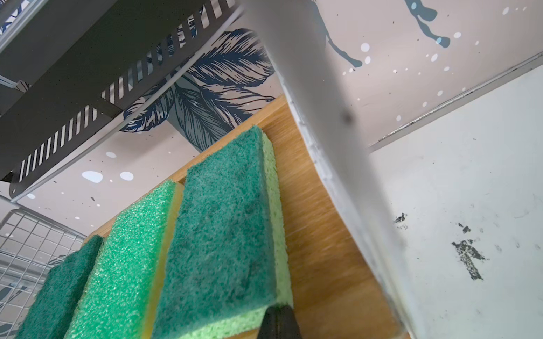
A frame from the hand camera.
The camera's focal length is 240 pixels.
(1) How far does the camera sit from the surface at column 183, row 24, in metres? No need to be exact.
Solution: 0.21 metres
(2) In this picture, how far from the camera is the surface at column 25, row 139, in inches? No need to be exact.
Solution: 9 inches
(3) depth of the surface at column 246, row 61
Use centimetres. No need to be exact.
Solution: 38 centimetres
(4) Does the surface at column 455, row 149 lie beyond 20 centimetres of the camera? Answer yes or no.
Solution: Yes
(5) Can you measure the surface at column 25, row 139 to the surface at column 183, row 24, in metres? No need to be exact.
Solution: 0.19 metres
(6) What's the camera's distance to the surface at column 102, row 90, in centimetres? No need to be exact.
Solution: 22 centimetres
